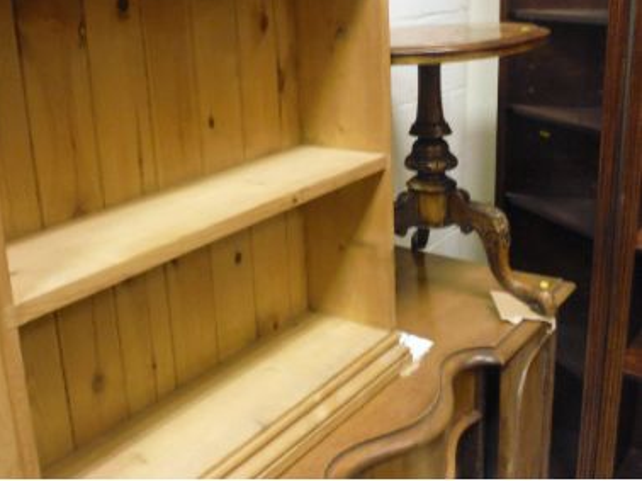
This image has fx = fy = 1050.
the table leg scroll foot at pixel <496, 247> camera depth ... 230 cm
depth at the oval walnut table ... 233 cm
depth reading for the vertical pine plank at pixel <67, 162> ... 181 cm
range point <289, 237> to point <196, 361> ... 35 cm
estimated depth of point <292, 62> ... 221 cm
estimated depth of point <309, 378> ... 204 cm
